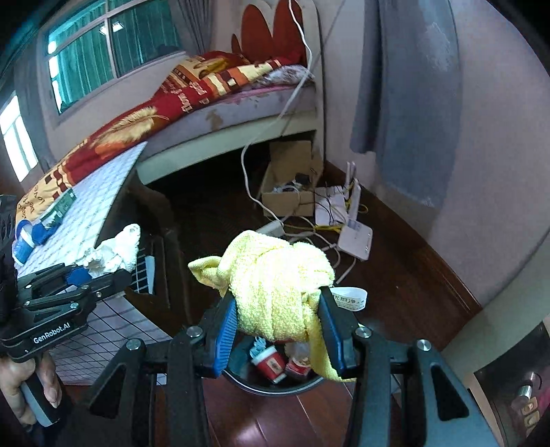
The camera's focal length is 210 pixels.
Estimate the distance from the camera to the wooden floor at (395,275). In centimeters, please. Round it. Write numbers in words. Sixty centimetres
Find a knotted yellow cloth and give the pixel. (275,285)
